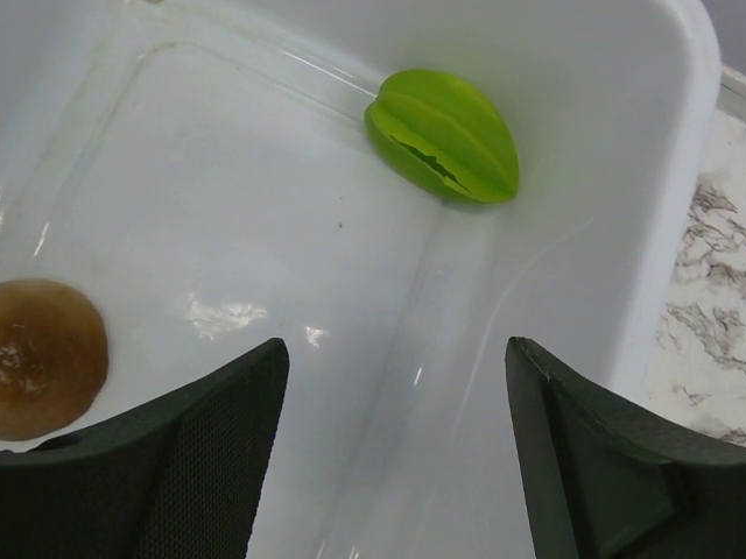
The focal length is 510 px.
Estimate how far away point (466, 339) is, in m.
0.307
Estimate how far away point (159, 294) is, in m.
0.274
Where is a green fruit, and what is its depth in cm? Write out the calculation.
Pixel: (438, 131)
Endpoints: (379, 91), (518, 184)
Size in pixels = sqrt((518 - 379)^2 + (184 - 91)^2) = 167 px
True size: about 9.7 cm
Distance from the camera = focal length * true size / size in pixels = 510 * 9.7 / 167 = 29.6 cm
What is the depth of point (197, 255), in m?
0.281
